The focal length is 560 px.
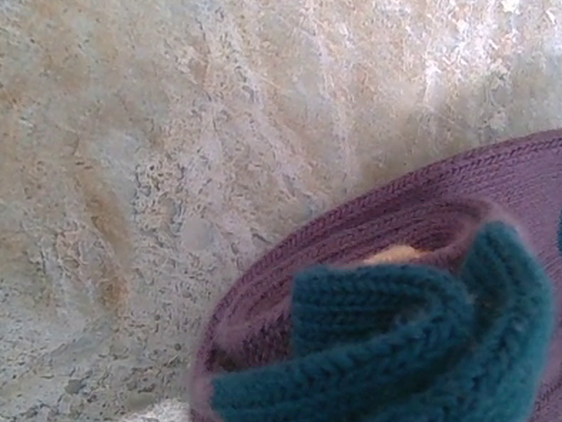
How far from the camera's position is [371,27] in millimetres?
107

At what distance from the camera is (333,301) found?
0.084m

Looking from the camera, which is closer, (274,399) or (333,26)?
(274,399)

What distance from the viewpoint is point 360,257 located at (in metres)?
0.107

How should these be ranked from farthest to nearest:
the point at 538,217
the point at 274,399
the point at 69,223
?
the point at 538,217 → the point at 69,223 → the point at 274,399

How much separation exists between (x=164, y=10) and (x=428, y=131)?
0.057m

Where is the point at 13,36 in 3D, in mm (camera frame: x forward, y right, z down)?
(85, -38, -25)

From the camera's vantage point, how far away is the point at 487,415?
2.53 inches

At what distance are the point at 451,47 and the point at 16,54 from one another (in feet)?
0.261

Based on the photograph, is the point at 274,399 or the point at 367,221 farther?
the point at 367,221

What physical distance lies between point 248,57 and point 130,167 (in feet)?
0.090

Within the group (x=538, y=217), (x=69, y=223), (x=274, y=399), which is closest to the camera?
(x=274, y=399)

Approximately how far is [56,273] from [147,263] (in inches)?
0.57

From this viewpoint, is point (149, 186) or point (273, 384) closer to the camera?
point (273, 384)

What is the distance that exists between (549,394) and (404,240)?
60 mm

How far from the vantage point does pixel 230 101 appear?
0.099 meters

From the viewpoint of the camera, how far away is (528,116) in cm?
12.7

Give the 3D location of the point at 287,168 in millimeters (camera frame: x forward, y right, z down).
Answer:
(106, 1, -8)

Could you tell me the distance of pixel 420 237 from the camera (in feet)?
0.344

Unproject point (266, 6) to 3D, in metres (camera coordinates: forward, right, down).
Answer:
(0.099, -0.002, -0.035)

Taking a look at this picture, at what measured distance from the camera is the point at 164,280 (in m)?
0.101

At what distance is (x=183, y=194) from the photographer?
0.326 ft

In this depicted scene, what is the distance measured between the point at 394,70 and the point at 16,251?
0.246 feet
